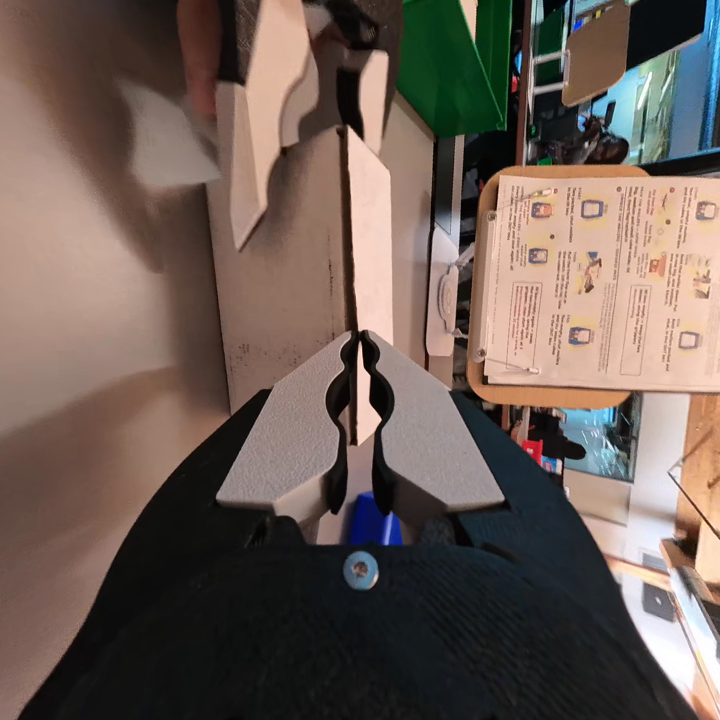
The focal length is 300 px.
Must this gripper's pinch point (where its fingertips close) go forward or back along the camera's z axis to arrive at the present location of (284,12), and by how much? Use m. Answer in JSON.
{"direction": "back", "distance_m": 0.040}

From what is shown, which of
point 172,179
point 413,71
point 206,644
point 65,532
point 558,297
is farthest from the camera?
point 558,297

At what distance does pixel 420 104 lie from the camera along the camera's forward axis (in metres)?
0.412

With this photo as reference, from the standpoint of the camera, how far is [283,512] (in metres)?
0.064

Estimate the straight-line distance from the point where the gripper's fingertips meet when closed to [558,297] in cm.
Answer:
40.9

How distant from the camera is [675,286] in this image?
1.394 feet

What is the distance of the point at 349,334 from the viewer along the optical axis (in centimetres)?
12.6

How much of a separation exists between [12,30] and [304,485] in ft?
0.696

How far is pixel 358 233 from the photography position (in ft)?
0.477

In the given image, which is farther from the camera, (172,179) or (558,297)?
(558,297)

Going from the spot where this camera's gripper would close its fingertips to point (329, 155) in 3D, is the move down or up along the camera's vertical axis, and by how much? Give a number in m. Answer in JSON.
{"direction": "up", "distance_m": 0.079}

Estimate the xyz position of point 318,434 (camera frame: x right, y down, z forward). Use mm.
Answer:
(-11, 20, 79)

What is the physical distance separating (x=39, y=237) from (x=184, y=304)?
6.6cm

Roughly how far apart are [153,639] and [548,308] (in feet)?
1.673

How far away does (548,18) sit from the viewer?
5.534 ft

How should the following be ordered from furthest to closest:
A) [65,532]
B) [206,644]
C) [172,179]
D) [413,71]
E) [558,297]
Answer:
[558,297], [413,71], [172,179], [65,532], [206,644]

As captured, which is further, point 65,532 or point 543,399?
point 543,399

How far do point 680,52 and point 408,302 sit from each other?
23.993ft

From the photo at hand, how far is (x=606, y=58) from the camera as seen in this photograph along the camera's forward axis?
136.4 cm

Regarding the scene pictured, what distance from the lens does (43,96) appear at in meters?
0.130

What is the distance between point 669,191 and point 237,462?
622mm

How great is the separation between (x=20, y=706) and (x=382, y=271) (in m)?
0.268

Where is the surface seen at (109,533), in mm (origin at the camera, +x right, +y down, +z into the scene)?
(-134, 93, 161)

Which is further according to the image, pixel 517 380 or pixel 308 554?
pixel 517 380

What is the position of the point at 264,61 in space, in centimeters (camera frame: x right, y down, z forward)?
(-3.6, -11.4, 11.5)

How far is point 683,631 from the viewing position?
4684 millimetres

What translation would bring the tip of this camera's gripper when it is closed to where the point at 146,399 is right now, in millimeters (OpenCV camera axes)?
(-121, 37, 19)
